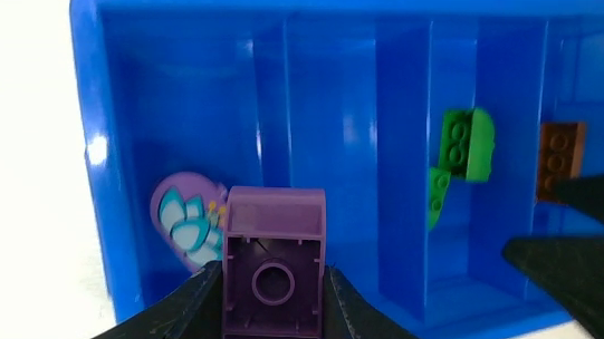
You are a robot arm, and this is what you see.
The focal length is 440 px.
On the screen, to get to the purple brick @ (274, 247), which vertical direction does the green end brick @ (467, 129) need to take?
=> down
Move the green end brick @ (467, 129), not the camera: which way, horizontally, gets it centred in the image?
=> left
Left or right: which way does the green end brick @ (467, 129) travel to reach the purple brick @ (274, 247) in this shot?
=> left
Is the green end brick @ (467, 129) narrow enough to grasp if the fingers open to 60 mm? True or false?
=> True.
